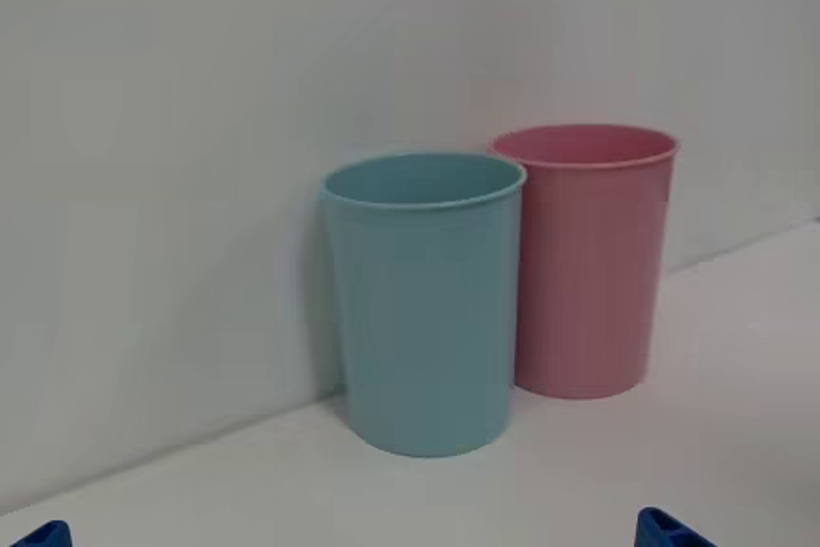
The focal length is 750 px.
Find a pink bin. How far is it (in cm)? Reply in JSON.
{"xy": [589, 257], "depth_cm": 62.3}
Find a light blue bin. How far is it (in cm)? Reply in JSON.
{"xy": [426, 302], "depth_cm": 56.5}
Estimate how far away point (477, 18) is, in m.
0.671
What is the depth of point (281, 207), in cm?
64.0
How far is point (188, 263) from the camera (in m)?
0.617
